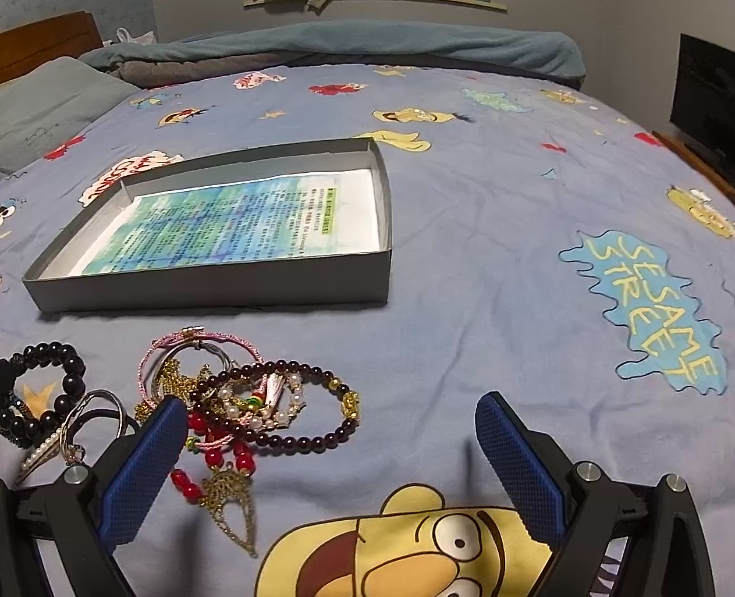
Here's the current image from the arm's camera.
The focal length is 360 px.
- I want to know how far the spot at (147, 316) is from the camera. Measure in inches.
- About 8.0 inches
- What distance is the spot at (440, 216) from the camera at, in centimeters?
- About 27.6 centimeters
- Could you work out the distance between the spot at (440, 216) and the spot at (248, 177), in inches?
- About 7.9 inches
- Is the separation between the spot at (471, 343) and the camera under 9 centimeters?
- No
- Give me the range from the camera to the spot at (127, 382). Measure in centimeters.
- About 16.6 centimeters
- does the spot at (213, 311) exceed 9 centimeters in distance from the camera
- Yes
